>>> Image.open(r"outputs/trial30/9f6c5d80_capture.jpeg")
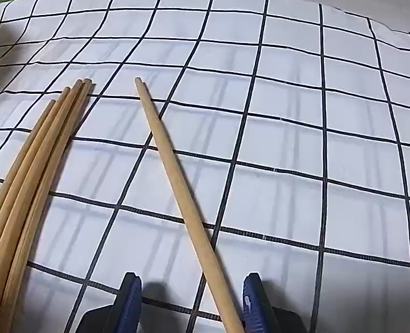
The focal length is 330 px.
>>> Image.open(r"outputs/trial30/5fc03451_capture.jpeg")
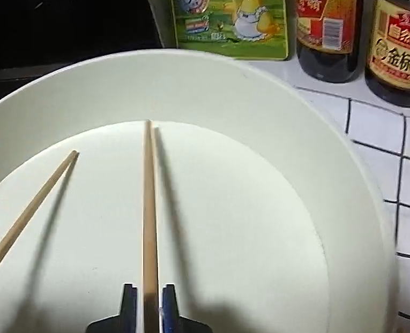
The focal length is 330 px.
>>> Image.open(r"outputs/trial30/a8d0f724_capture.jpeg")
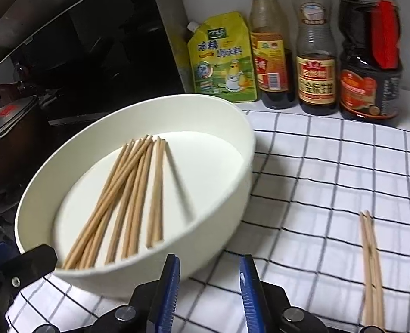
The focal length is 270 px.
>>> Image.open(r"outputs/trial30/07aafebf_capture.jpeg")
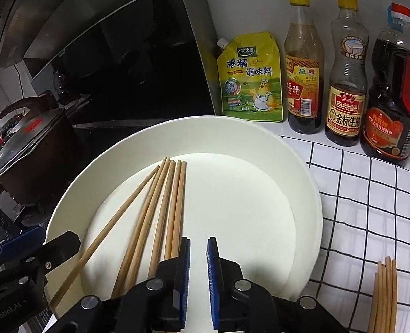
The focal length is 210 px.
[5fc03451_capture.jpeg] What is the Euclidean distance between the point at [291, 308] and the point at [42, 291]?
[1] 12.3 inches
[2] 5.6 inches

2

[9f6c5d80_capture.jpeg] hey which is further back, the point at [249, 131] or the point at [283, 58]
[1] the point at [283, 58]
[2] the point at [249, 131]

1

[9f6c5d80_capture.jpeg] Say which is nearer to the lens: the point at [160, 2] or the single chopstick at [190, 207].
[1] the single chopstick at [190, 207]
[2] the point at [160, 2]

1

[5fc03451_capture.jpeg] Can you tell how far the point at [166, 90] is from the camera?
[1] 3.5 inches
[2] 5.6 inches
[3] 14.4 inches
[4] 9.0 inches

4

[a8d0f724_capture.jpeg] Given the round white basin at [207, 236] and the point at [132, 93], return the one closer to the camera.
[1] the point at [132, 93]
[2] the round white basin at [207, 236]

2

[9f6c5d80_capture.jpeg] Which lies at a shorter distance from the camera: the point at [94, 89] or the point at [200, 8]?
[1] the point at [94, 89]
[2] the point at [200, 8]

1

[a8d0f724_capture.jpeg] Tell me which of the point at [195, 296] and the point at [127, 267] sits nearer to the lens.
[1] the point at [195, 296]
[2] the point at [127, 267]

2

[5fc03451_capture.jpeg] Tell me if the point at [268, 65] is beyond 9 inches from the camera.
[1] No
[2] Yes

2

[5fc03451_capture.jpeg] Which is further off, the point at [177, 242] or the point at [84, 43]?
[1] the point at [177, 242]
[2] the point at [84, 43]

2

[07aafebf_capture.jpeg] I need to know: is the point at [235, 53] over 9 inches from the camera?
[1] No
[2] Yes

2

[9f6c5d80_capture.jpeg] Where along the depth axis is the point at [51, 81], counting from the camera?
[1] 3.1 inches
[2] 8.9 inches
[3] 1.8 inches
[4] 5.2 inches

2

